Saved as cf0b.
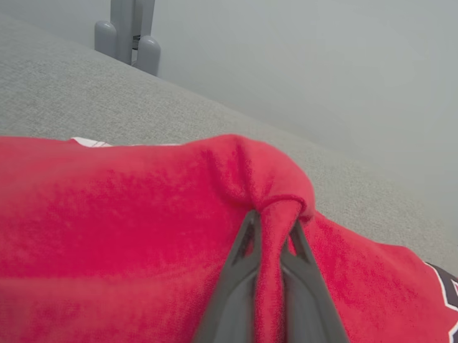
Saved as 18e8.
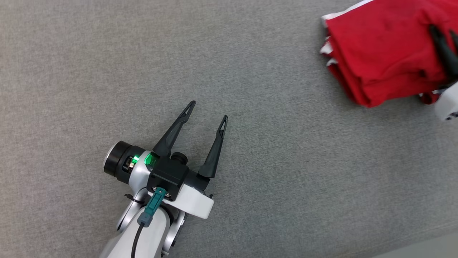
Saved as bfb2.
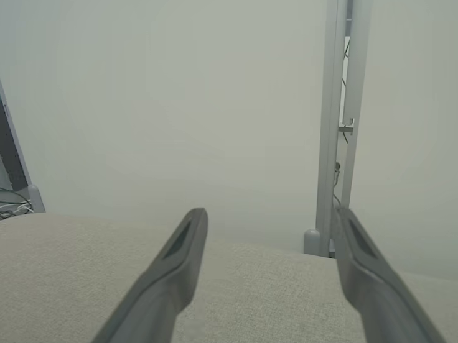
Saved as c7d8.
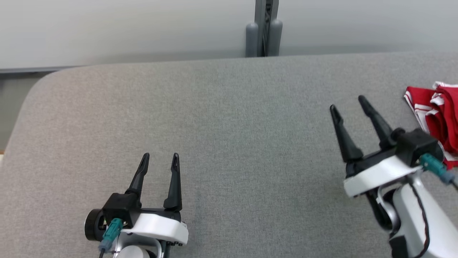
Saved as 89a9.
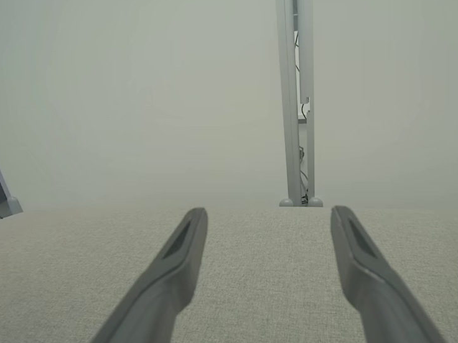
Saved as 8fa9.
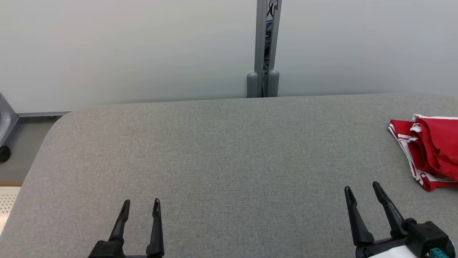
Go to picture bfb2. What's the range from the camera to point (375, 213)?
The camera sees point (375, 213) at a depth of 0.629 m.
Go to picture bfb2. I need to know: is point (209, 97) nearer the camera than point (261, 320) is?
no
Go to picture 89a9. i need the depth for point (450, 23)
The z-distance from the camera to point (450, 23) is 0.573 m.
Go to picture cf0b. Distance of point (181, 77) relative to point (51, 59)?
Point (181, 77) lies at a distance from point (51, 59) of about 0.369 m.
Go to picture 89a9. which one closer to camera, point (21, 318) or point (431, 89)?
For point (21, 318) versus point (431, 89), closer to the camera is point (21, 318).
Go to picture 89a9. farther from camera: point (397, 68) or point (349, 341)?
Between point (349, 341) and point (397, 68), the one that lies farther from the camera is point (397, 68).
